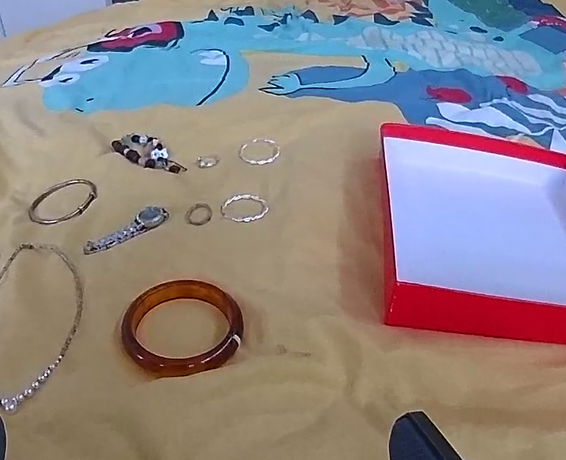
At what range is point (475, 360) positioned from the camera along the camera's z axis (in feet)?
0.847

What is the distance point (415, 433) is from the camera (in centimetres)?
9.1

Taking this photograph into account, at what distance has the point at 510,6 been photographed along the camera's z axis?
91.0cm

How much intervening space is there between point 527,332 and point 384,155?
0.178m

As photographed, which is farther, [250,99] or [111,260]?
[250,99]

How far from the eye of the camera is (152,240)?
0.350 m

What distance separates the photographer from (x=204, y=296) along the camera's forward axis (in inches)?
11.72

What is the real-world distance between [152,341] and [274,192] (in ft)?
0.587

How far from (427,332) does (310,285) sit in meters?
0.086

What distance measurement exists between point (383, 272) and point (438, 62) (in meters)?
0.494

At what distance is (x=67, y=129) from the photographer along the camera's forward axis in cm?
50.6

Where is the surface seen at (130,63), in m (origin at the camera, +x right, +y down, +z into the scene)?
(-0.241, -0.284, 0.698)

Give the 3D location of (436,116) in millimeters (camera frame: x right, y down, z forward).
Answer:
(184, -135, 510)

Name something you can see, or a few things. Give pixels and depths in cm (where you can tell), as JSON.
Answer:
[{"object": "amber bangle", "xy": [183, 329]}, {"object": "box", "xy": [507, 312], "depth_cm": 25.5}]

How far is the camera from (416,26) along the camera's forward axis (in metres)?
0.841

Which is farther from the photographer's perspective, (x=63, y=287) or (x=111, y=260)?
(x=111, y=260)

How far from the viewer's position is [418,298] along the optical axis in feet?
0.858
